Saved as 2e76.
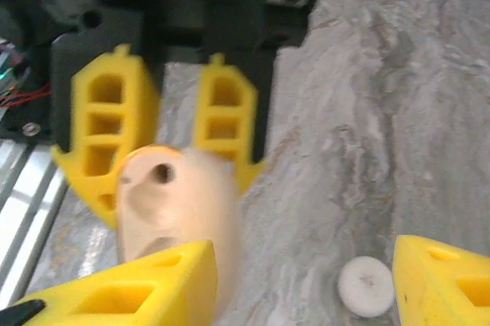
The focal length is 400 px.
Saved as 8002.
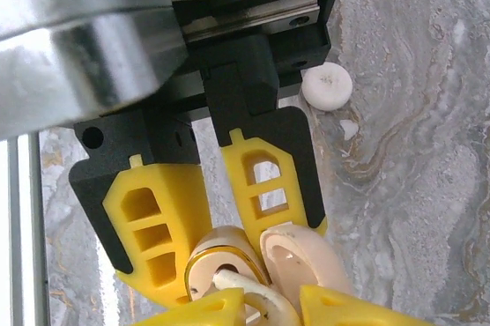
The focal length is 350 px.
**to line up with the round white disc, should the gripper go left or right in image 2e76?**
right

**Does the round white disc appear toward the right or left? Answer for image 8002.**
right

